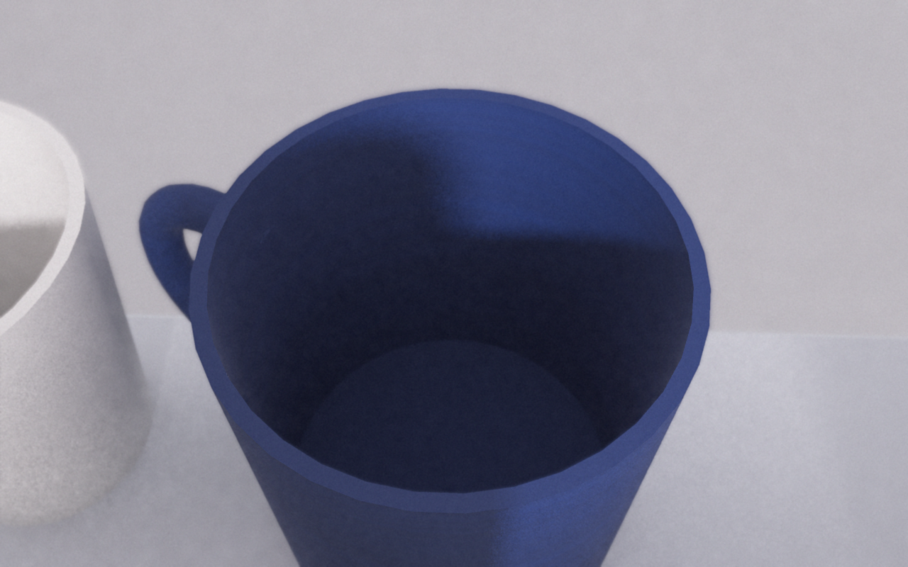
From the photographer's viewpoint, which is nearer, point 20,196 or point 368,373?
point 20,196

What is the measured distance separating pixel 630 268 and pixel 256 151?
1.133 metres

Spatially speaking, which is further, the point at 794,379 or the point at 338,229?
the point at 794,379

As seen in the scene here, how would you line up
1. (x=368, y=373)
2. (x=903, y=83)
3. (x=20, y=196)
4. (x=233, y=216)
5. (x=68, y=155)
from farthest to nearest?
(x=903, y=83), (x=368, y=373), (x=20, y=196), (x=68, y=155), (x=233, y=216)

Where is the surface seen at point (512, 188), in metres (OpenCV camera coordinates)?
(0.013, -0.021, 0.189)

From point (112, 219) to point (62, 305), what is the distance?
1.085 metres

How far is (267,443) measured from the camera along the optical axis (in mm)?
126

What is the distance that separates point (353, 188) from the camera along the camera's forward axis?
0.184 metres

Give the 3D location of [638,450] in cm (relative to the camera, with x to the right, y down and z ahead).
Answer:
(2.8, 2.6, 12.8)

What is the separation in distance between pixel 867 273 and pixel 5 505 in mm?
1130

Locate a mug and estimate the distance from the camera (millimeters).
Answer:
[442,327], 241 millimeters

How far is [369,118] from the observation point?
0.558 feet

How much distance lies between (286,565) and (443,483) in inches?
1.77

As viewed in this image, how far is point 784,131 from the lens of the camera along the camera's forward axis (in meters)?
1.270

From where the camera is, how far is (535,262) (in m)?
0.206

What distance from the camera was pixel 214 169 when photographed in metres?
1.221

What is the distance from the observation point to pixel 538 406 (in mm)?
235

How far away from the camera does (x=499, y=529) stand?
12.8 centimetres
